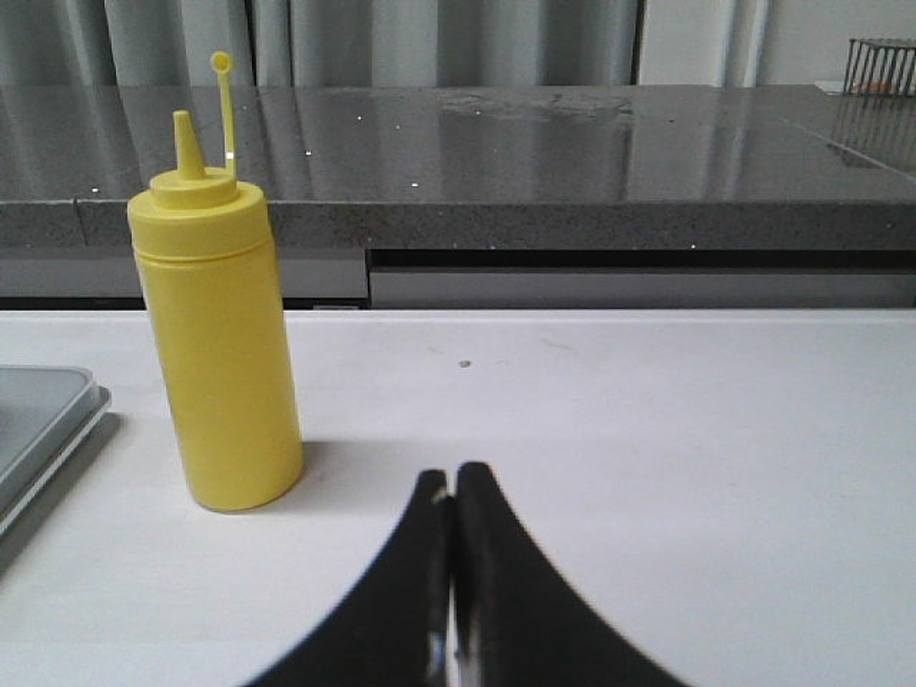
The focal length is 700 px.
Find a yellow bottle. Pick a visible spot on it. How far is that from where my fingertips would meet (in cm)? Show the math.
Where the fingertips would meet: pixel (467, 518), depth ≈ 11.7 cm
Yellow bottle: pixel (218, 331), depth ≈ 31.8 cm
Forward = object depth − fingertip depth = 31.8 − 11.7 = 20.1 cm
Right of the fingertips ≈ -11.2 cm
Down from the fingertips ≈ -3.0 cm
Distance = √(forward² + right² + down²) = √(20.1² + (-11.2)² + (-3.0)²) = 23.2 cm
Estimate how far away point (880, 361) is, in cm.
49.1
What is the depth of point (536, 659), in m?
0.064
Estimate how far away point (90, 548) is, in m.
0.343
